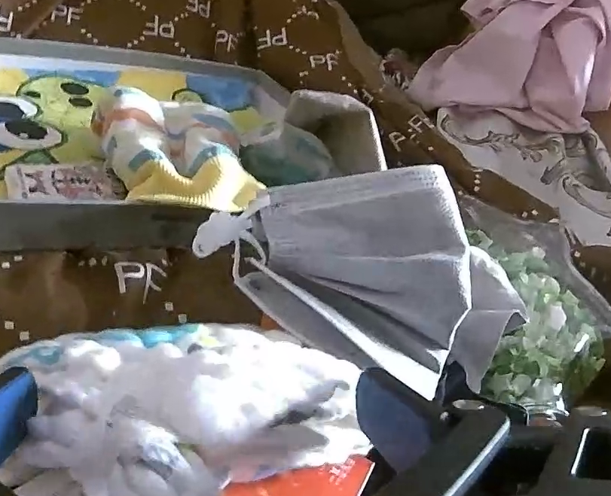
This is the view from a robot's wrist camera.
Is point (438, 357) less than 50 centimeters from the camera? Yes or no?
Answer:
yes
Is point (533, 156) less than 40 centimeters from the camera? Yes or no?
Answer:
no
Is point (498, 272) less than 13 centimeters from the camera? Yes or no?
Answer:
no
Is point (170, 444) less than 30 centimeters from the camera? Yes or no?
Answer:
yes
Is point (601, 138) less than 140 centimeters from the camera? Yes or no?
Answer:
yes
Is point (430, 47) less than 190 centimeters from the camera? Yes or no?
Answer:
yes
